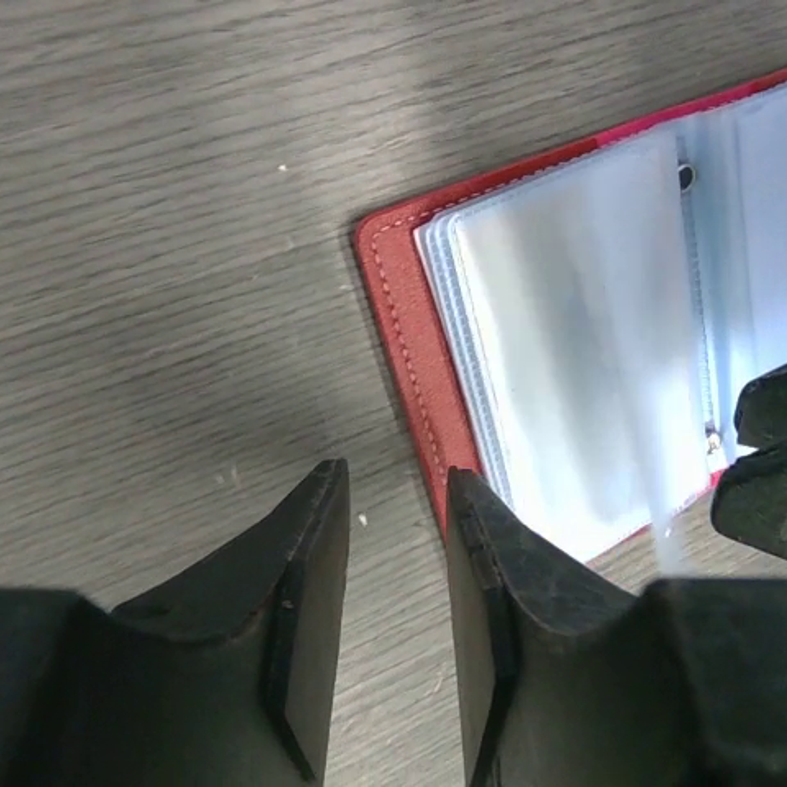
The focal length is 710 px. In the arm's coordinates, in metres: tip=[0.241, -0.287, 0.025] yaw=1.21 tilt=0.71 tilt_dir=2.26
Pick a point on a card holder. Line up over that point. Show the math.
Card holder: pixel (607, 279)
Going straight down, the gripper lands at: (372, 464)
Error right in the picture ≈ 0.052 m
Error up in the picture ≈ 0.040 m
Picture right, in the arm's axes = (cos(yaw), sin(yaw)) = (cos(1.21), sin(1.21)) = (0.353, 0.936)
Picture up, in the arm's axes = (-sin(yaw), cos(yaw)) = (-0.936, 0.353)
Move = error right · picture right + error up · picture up = 0.052 · (0.353, 0.936) + 0.040 · (-0.936, 0.353) = (-0.019, 0.063) m
Target = tip + move = (0.241, -0.287) + (-0.019, 0.063) = (0.222, -0.224) m
Distance to move = √((-0.019)² + 0.063²) = 0.066 m
Lined up already (within 0.02 m)? 0.066 ≥ 0.02, so no
